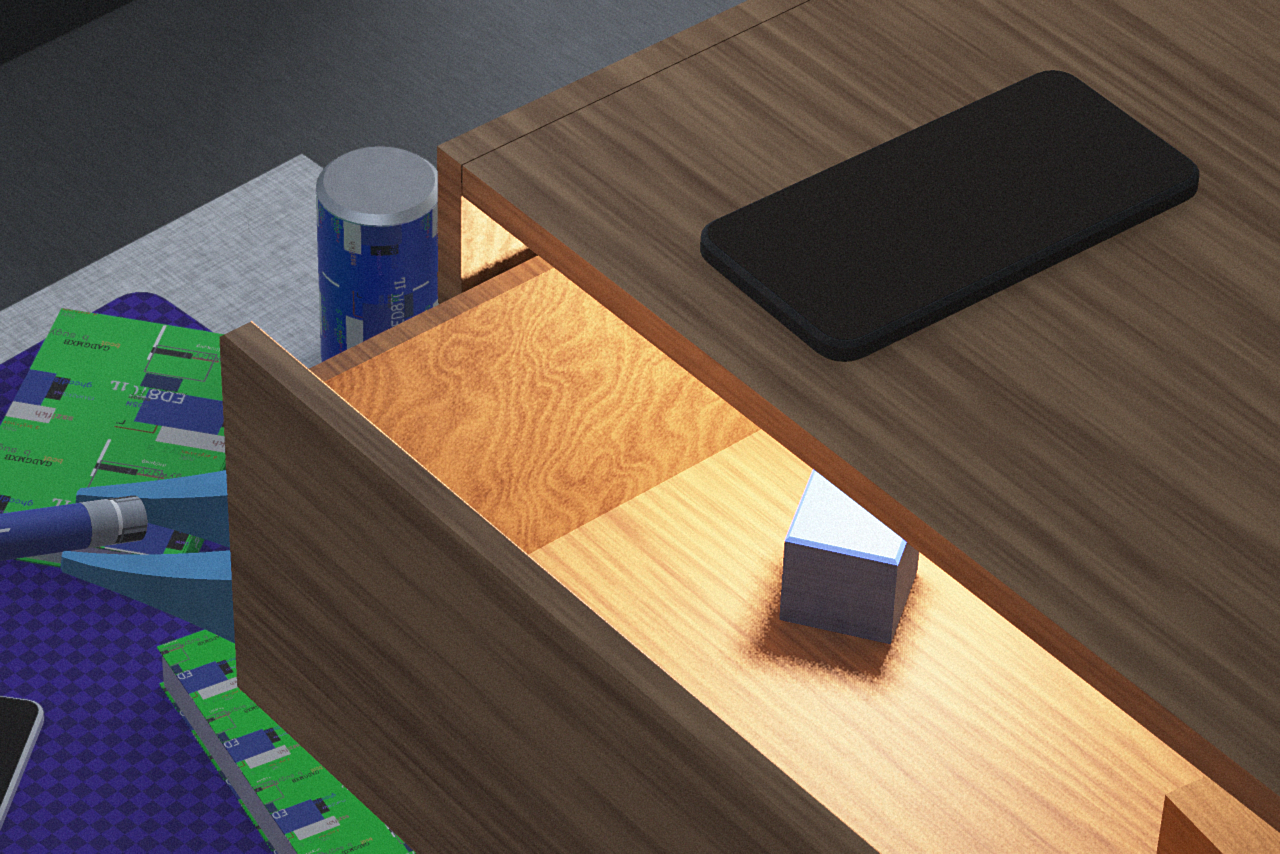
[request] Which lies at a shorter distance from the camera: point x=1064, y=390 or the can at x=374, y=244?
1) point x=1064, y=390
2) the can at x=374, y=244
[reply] 1)
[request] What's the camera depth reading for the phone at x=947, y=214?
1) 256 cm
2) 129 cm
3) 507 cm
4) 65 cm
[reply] 2)
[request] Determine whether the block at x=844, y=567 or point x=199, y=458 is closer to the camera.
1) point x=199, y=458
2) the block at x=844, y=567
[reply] 2)
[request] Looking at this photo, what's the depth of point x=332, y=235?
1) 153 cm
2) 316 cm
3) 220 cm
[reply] 3)
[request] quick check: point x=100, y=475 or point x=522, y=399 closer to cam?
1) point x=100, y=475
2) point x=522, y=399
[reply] 2)
